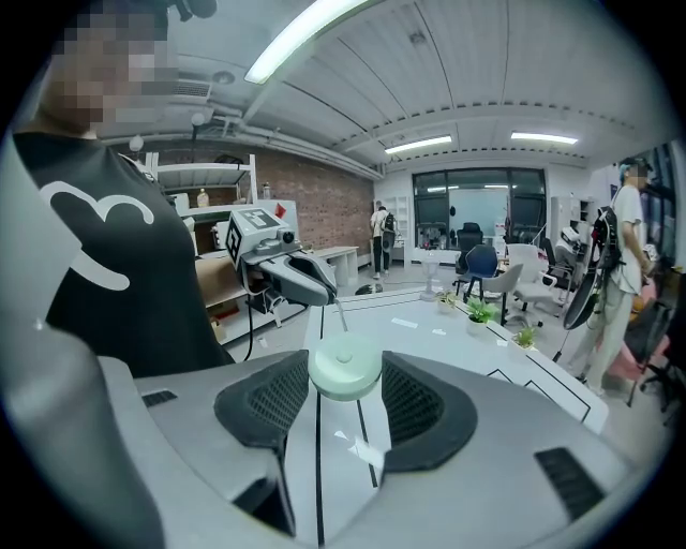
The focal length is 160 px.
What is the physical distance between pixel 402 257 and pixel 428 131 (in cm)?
323.2

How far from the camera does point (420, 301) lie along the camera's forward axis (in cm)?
62.7

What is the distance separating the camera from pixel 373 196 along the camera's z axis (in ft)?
15.413

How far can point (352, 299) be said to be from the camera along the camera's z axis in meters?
0.720

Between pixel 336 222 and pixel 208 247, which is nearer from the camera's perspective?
pixel 208 247

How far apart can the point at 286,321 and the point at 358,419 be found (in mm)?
2018

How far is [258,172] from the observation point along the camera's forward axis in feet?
6.800

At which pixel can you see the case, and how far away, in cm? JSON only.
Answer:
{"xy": [344, 367], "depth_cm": 10.2}

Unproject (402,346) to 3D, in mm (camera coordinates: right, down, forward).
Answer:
(153, 198, 398)

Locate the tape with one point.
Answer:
[340, 316]

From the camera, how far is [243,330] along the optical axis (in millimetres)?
1593

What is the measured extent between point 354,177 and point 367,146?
37.19 inches

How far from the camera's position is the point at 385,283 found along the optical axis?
3.227m

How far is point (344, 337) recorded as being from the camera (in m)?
0.120

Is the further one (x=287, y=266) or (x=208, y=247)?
(x=208, y=247)

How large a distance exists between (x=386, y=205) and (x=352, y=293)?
9.963 feet

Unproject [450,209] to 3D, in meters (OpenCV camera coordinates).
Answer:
(2.902, -1.759, 3.818)

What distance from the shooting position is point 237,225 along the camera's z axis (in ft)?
0.619
